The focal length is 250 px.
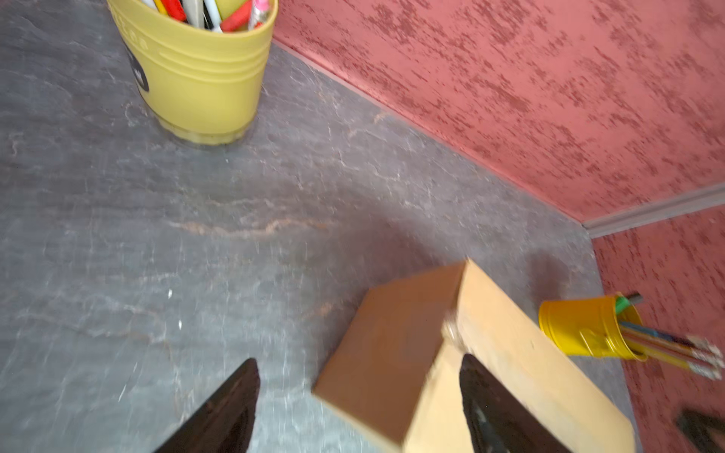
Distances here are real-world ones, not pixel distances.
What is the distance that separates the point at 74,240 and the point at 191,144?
134 mm

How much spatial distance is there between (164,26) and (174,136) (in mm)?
151

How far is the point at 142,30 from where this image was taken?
0.172 meters

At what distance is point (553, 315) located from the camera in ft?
1.534

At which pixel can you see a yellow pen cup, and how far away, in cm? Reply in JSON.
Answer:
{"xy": [196, 79], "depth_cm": 20.2}

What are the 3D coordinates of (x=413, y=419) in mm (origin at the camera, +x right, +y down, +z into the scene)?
(31, 105, 147)

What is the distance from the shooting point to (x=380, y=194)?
0.402 metres

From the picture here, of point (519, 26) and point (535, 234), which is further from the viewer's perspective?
point (535, 234)

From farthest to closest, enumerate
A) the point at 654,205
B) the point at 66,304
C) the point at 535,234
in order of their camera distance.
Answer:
the point at 654,205, the point at 535,234, the point at 66,304

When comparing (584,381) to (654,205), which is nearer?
(584,381)

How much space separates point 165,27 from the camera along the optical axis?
6.53 inches

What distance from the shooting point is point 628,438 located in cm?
23.4

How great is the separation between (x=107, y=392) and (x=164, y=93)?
9.20 inches

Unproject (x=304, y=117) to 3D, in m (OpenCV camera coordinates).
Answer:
(-0.083, -0.149, 0.382)

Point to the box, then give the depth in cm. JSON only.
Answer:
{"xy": [396, 344], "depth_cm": 20.8}

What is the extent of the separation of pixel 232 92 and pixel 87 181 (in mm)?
161

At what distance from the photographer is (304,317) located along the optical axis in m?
0.293

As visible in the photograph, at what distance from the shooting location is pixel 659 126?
45.2cm

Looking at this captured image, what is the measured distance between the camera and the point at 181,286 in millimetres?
249
